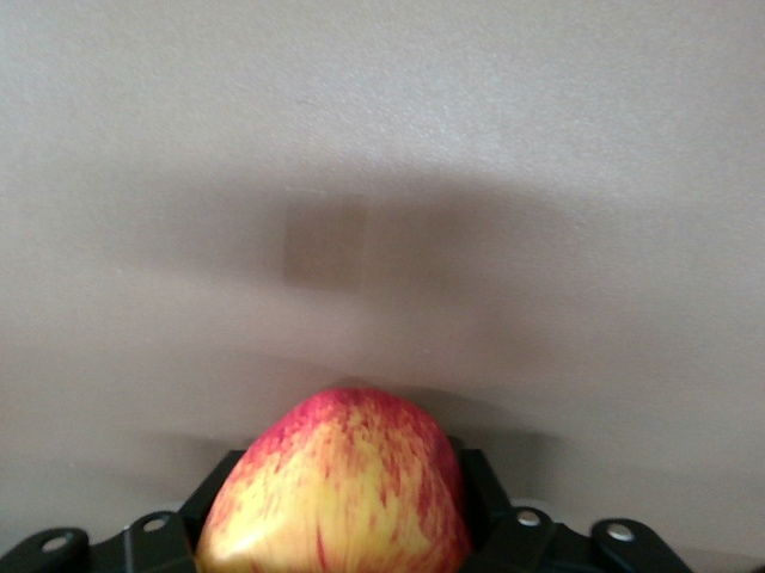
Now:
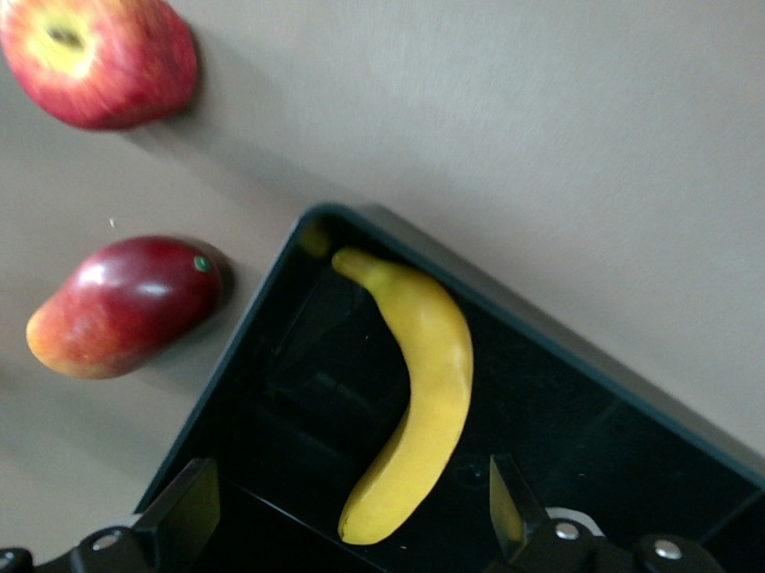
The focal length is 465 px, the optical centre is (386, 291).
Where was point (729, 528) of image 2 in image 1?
out of view
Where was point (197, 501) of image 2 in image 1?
on the gripper
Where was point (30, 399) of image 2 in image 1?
out of view
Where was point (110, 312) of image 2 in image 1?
out of view
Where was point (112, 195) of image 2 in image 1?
out of view
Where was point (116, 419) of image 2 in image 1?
out of view
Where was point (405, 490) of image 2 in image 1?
out of view
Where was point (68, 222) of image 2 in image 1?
out of view
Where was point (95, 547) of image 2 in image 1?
on the gripper
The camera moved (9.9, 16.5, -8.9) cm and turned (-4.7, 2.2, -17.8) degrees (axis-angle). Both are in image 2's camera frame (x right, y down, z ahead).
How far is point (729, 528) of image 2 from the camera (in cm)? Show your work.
In image 1: out of view, so can't triangulate
Depth by eye ≈ 28.8 cm
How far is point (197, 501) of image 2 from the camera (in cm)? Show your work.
In image 1: it moves with the camera, so can't triangulate
Depth by eye ≈ 13.4 cm
